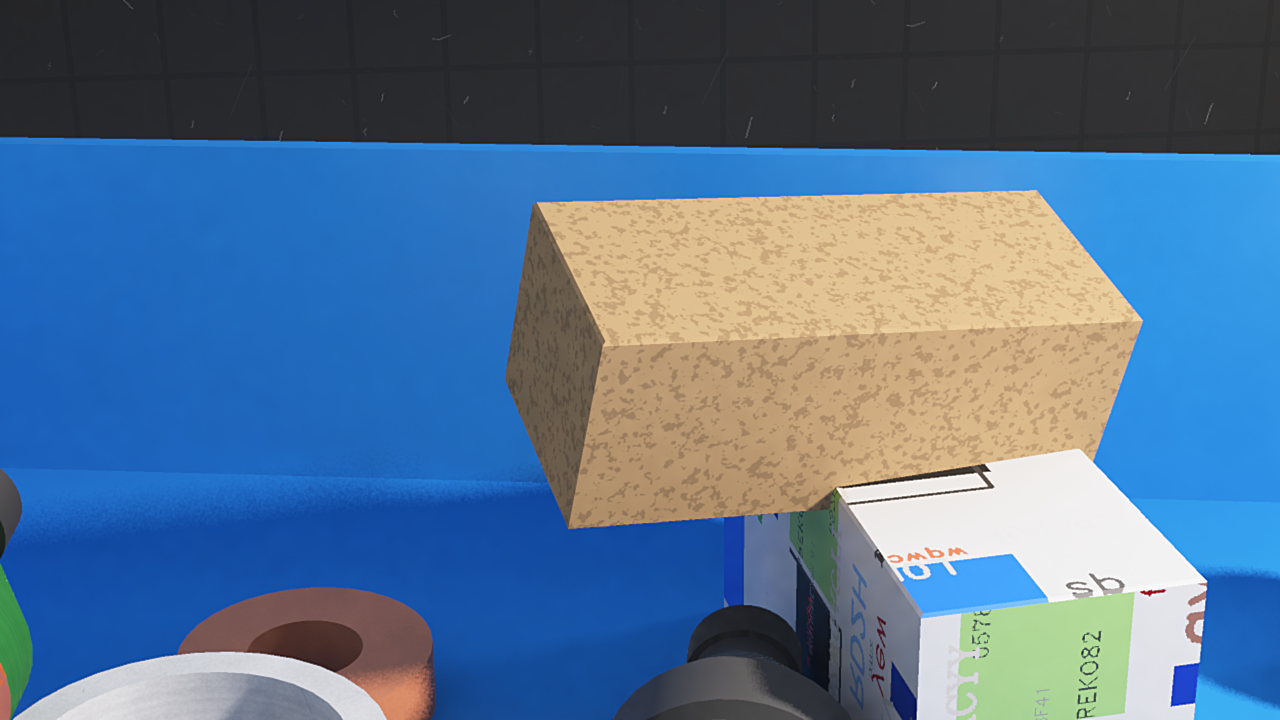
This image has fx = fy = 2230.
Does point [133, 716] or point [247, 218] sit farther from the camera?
point [247, 218]

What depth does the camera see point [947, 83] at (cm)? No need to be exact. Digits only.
112

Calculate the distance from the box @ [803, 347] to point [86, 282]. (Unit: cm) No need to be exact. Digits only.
32

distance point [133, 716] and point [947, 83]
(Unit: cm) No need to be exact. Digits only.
68

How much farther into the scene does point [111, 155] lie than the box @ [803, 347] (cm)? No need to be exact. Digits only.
21

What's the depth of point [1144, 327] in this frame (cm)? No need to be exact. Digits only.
71

